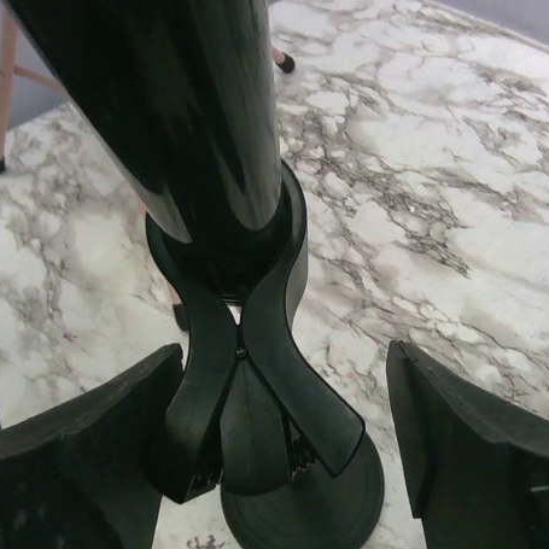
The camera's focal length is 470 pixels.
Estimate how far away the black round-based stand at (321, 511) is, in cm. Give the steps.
Physical span ≈ 9.9 cm
Endpoints: (240, 544), (384, 487)
Span in pixels = sqrt((384 - 240)^2 + (544 - 487)^2) = 155 px
Distance = focal length * physical span / span in pixels = 470 * 9.9 / 155 = 30.0 cm
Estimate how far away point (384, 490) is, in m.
0.31
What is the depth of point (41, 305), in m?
0.44
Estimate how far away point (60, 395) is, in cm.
38.4
